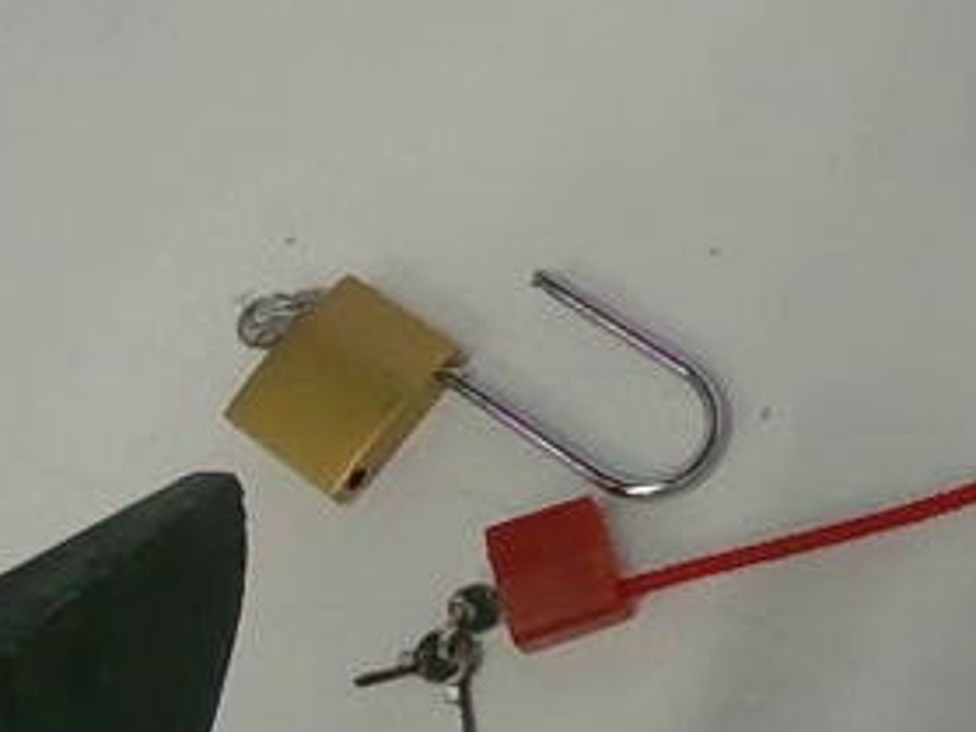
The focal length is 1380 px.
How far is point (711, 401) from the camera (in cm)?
38.9
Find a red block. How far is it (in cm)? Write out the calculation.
Position in the image: (550, 558)
Endpoints: (536, 512), (577, 634)
Size in the image = √((577 - 536)² + (634 - 512)²) = 129 px
Actual size ≈ 3.4 cm
Depth = focal length × actual size / size in the image = 1380 × 3.4 / 129 = 36.4 cm
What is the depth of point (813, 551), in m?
0.366
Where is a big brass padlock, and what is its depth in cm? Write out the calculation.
Position in the image: (351, 376)
Endpoints: (288, 462), (399, 309)
Size in the image = √((399 - 288)² + (462 - 309)²) = 189 px
Actual size ≈ 5.5 cm
Depth = focal length × actual size / size in the image = 1380 × 5.5 / 189 = 40.2 cm
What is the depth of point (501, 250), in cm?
42.8
